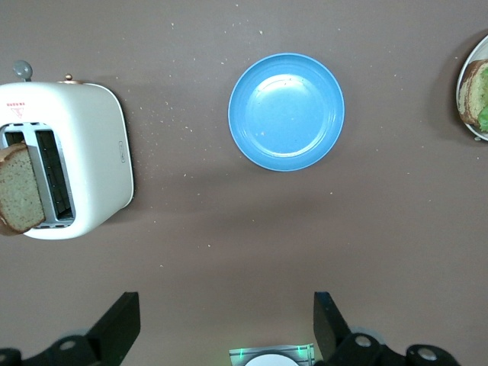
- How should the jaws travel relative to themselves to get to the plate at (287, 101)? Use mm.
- 80 mm to the right, 179 mm up and 369 mm forward to get there.
